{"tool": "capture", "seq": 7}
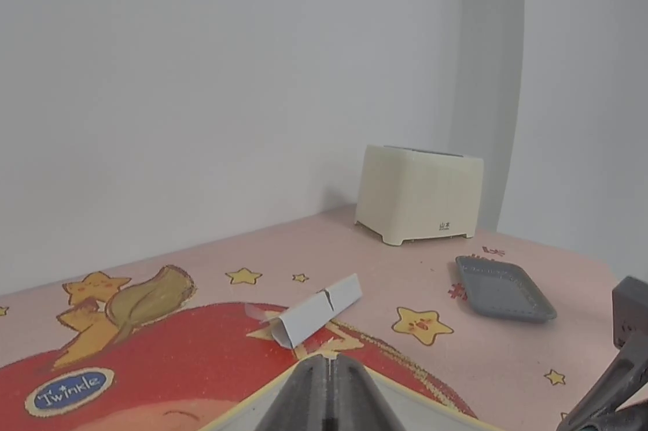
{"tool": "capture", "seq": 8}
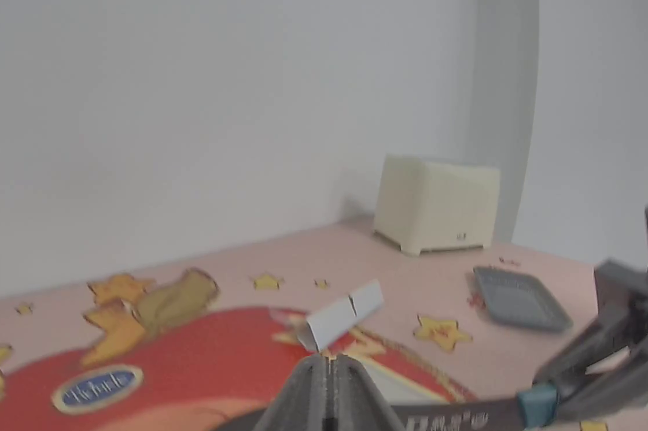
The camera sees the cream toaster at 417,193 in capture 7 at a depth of 49cm.
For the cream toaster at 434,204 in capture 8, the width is 16cm.
